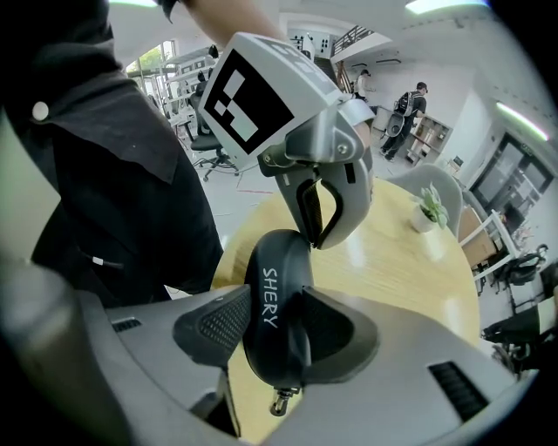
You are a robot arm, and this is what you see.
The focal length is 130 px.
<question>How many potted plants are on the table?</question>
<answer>One potted plant.</answer>
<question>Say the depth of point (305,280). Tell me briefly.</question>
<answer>It's 4.5 in away.</answer>
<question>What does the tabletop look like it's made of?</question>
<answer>It looks like light yellowish wood or a wood-effect laminate.</answer>
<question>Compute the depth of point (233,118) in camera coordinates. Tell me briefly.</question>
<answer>Depth: 3.9 in.</answer>
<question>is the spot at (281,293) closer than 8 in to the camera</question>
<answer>Yes</answer>
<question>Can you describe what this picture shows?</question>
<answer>A gripper holds a dark, rounded object marked SHERY over a yellowish round table while a second gripper with a black-and-white marker reaches toward it, in a bright office-like room with people in it.</answer>
